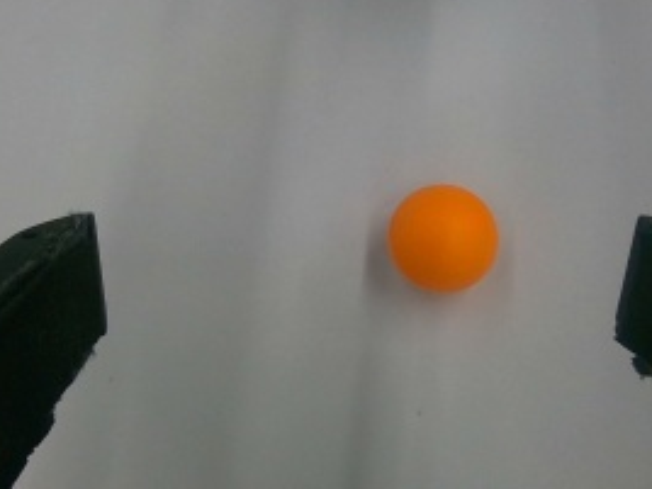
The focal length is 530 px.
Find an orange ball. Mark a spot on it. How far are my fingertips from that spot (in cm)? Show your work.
Where the fingertips would meet: pixel (358, 232), depth ≈ 11.4 cm
Orange ball: pixel (443, 237), depth ≈ 18.6 cm
Forward = object depth - fingertip depth = 18.6 - 11.4 = 7.2 cm
Right of the fingertips ≈ 3.6 cm
Down from the fingertips ≈ 0.7 cm
Straight-line distance = sqrt(forward^2 + right^2 + down^2) = sqrt(7.2^2 + 3.6^2 + 0.7^2) = 8.1 cm
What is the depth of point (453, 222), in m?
0.187
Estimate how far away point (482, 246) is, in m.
0.187
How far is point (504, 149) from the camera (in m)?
0.228
